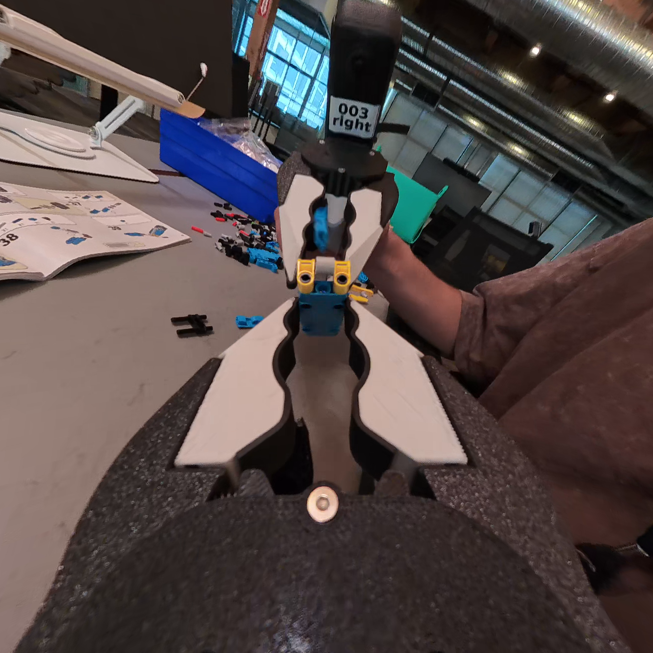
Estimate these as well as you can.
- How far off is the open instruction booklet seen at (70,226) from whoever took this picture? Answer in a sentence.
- It's about 26 cm away.
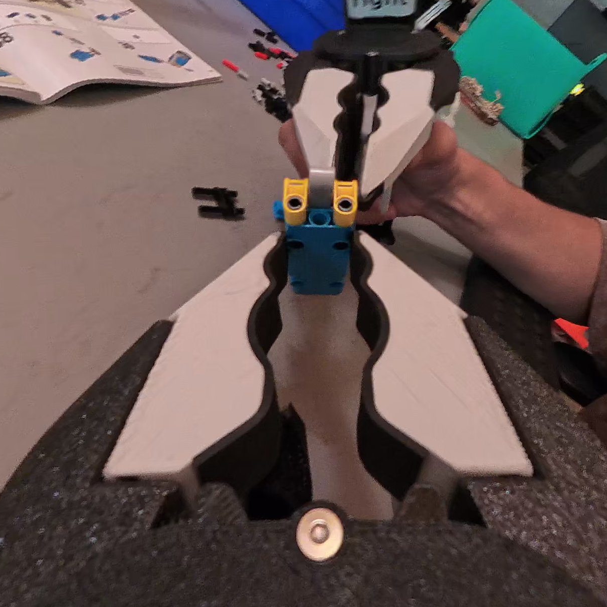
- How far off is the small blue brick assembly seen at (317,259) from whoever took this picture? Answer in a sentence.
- It's about 15 cm away.
